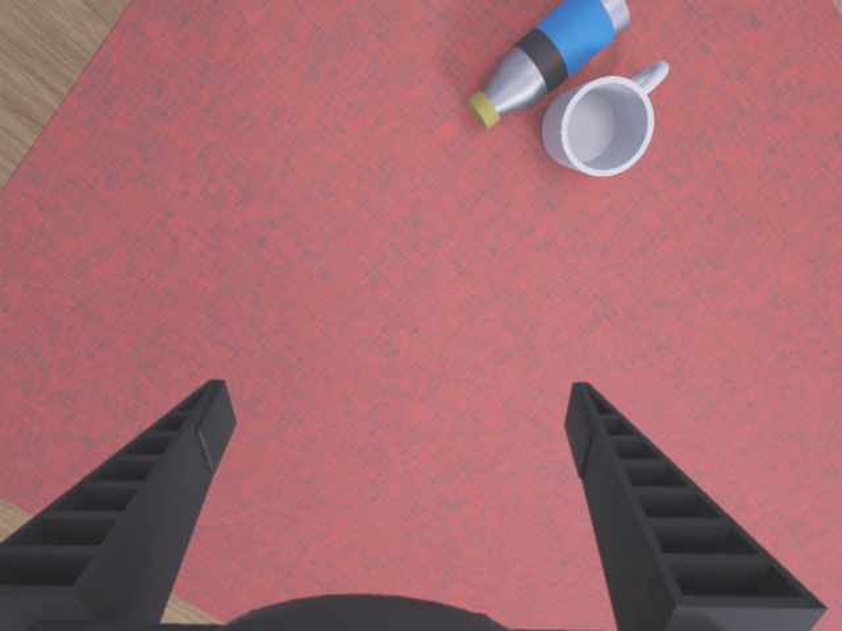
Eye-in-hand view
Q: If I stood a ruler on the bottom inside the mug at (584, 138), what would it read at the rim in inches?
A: 2.4
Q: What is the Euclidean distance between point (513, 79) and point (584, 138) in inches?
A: 4.0
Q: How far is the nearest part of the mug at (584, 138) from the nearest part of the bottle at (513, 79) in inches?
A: 0.4
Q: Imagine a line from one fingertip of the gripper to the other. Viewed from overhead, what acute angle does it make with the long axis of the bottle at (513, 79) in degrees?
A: 39
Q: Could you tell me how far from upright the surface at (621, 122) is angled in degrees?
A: 4
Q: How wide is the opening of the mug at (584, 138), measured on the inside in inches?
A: 2.7
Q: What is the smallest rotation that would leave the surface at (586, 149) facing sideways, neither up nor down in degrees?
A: 90
